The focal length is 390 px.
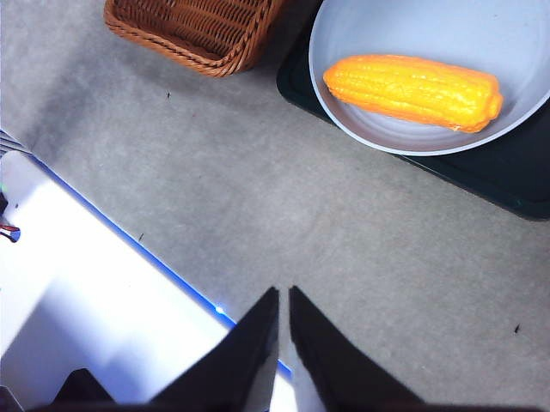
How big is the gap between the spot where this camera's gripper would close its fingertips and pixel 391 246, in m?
0.209

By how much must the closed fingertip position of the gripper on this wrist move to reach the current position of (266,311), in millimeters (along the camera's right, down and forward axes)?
(-5, -2, -22)

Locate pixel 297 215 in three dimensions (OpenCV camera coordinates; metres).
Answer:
(0.014, 0.009, 0.348)

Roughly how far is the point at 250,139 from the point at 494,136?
210 millimetres

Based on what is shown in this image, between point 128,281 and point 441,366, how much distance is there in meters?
0.301

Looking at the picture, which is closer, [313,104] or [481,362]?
[481,362]

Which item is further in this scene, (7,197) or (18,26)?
(18,26)

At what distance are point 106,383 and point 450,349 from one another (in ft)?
1.039

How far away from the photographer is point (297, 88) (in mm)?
369

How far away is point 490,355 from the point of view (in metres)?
0.274

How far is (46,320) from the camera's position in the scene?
42.8 cm

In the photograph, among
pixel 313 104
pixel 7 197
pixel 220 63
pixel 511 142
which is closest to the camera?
pixel 511 142

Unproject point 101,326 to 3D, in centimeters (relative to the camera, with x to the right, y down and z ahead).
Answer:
(-18.4, 12.5, 39.9)

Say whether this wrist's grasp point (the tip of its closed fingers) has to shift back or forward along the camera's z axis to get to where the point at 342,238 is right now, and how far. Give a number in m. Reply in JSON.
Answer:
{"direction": "forward", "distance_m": 0.206}

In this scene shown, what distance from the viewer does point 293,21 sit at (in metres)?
0.387

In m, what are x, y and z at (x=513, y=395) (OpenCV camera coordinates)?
(0.158, 0.131, 0.265)

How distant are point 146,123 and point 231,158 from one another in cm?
12.2

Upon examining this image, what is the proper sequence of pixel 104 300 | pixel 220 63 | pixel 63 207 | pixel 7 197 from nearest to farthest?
pixel 220 63, pixel 104 300, pixel 63 207, pixel 7 197

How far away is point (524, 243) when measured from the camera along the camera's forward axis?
27.9 cm

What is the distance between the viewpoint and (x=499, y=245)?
0.284m

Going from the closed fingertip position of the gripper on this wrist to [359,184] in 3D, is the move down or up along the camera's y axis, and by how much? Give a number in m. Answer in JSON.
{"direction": "up", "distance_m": 0.047}

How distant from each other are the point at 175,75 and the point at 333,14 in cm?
18.7

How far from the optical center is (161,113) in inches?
16.93

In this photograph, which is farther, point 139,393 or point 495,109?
point 139,393

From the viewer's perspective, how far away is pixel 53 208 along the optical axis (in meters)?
0.460

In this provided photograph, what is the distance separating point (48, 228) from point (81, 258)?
6.7 cm

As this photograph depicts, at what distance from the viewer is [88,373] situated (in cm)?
38.8
